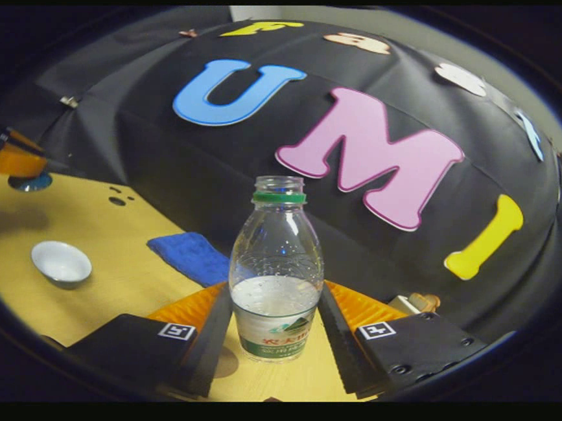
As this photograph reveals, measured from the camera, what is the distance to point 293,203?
12.1 cm

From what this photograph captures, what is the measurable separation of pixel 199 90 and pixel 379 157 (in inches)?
23.27

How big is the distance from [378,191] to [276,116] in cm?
36.0

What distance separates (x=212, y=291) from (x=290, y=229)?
7.1 cm

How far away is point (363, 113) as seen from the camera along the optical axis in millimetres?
501

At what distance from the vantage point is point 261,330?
0.112 meters

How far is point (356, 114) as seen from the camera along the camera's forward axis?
506 millimetres

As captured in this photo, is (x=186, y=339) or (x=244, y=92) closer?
(x=186, y=339)

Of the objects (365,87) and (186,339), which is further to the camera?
(365,87)

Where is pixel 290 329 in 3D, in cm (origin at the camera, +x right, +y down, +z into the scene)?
(0.7, 8.3, 11.3)

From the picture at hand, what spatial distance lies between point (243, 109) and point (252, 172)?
226 millimetres

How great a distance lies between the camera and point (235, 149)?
1.916 ft

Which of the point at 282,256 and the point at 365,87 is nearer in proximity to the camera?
the point at 282,256

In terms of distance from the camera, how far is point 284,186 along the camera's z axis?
4.70 inches

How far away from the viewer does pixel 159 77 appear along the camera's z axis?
0.499m

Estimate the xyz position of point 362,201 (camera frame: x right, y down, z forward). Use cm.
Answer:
(20.9, -2.8, 52.4)

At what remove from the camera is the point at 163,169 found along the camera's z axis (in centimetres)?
58.9

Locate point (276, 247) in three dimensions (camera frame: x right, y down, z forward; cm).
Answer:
(-0.2, 2.3, 11.5)

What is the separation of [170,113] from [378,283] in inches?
33.82

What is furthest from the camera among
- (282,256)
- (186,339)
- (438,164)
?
(438,164)

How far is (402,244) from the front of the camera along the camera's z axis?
0.507 m

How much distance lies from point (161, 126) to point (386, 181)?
680mm

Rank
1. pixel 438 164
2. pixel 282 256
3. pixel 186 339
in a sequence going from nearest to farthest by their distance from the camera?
pixel 186 339 < pixel 282 256 < pixel 438 164
